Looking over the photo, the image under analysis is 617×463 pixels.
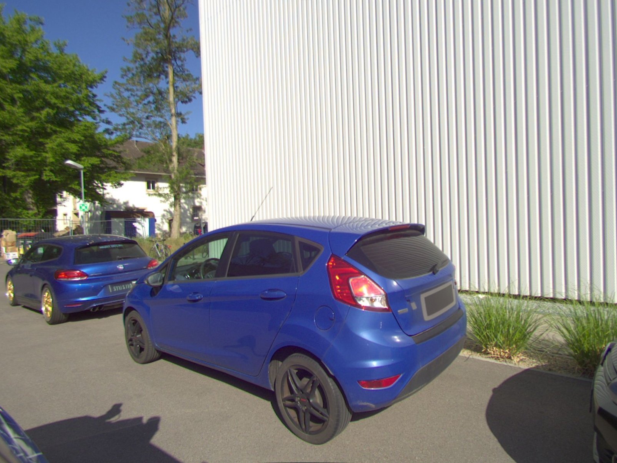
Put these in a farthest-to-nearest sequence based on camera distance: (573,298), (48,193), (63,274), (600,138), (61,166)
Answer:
(48,193) → (61,166) → (63,274) → (573,298) → (600,138)

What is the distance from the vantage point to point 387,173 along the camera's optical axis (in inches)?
287

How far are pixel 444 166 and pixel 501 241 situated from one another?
1.50 m

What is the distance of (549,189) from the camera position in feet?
17.9

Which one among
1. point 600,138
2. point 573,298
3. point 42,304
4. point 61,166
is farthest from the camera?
point 61,166

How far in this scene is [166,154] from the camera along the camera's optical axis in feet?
93.4

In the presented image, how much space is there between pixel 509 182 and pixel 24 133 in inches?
975

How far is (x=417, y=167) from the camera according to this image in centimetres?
690

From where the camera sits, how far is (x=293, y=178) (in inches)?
355

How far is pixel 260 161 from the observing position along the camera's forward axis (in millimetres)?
9727

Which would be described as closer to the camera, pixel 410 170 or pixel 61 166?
pixel 410 170

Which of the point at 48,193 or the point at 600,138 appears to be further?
the point at 48,193

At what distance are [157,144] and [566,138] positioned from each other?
27.6m

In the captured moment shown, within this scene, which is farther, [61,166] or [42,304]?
[61,166]

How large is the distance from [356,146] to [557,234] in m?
3.81

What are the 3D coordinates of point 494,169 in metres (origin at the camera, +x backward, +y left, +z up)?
(-6.00, -2.91, 0.93)

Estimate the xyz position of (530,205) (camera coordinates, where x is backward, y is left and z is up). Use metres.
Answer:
(-5.70, -3.30, 0.38)

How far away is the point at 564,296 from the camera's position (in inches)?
212

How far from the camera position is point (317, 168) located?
27.8 ft

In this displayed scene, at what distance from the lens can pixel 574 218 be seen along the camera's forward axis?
17.4 feet

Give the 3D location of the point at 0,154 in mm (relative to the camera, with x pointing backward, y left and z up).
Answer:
(-21474, 17201, 4155)

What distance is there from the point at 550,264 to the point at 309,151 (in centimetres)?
514

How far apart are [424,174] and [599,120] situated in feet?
8.28
